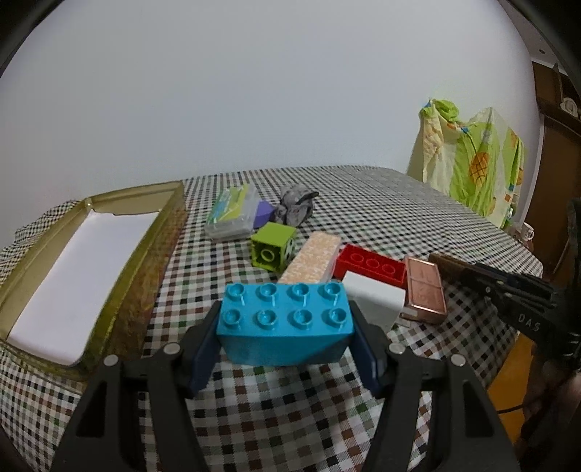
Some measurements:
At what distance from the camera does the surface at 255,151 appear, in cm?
Looks like 51.0 cm.
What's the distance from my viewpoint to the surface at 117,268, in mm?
Its depth is about 189 mm.
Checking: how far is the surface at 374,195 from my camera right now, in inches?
The surface at 374,195 sits about 16.0 in away.
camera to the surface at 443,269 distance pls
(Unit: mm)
About 204 mm from the camera.
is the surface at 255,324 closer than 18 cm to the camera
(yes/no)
Yes
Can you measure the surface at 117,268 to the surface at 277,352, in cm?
roughly 20.0 cm
